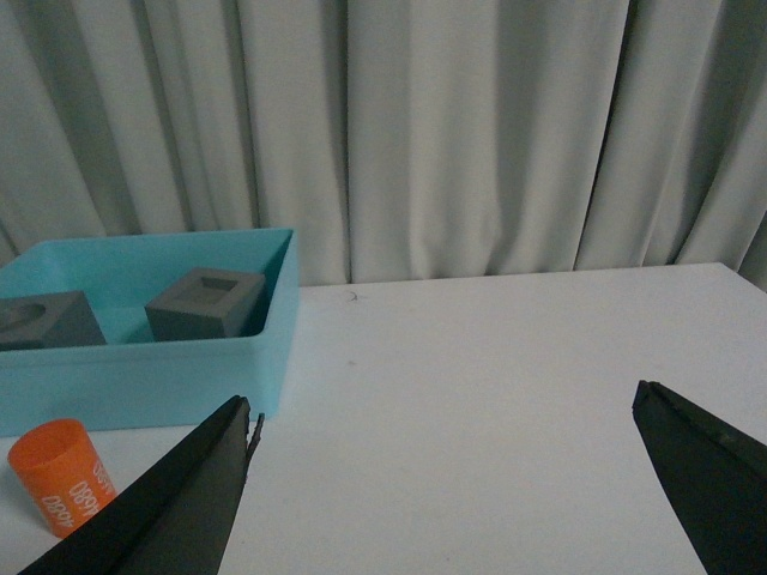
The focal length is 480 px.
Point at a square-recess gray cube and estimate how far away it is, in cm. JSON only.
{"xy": [211, 304], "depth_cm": 48.5}
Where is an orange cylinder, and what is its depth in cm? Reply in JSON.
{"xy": [54, 460], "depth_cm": 32.7}
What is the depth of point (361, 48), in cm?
50.4
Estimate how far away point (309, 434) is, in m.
0.450
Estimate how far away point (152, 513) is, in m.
0.067
